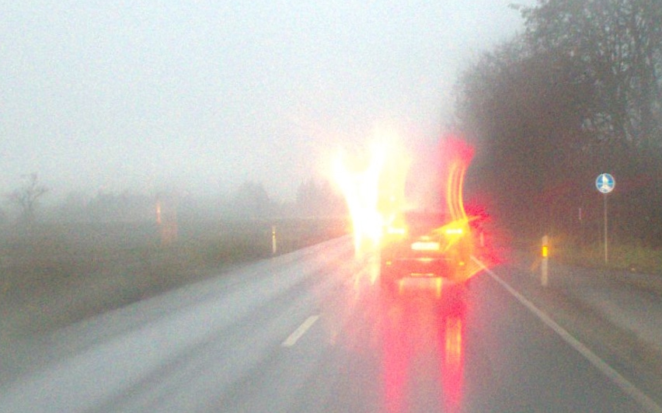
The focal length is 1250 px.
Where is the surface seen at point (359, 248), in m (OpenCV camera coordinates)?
(0.53, 0.76, 23.40)

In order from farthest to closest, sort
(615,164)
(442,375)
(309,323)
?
(615,164) > (442,375) > (309,323)

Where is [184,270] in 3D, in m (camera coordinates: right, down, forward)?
(-4.93, 2.06, 43.24)

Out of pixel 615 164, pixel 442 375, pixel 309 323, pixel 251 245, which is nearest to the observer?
pixel 309 323

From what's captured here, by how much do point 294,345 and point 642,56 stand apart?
119ft

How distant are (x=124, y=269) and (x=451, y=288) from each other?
21.9 m

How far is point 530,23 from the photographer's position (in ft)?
158

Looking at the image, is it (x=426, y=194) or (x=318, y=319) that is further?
(x=426, y=194)

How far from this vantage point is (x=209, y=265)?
43698 mm

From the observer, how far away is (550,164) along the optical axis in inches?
1617

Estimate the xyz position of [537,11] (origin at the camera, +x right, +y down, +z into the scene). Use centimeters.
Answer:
(798, -721, 4807)

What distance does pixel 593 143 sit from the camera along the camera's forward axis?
40.8 m

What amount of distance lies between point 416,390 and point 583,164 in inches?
763

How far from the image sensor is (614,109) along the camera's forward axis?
40645 mm

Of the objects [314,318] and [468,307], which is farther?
[468,307]

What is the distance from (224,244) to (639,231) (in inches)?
596

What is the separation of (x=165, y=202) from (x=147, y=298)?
1787 cm

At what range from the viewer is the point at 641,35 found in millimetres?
47406

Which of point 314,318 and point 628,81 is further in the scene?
point 628,81

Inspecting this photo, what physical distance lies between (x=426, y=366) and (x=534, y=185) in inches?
740

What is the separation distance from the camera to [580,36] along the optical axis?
156 ft

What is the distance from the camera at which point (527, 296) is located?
2230 centimetres

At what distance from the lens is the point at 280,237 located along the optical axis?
51.3 meters
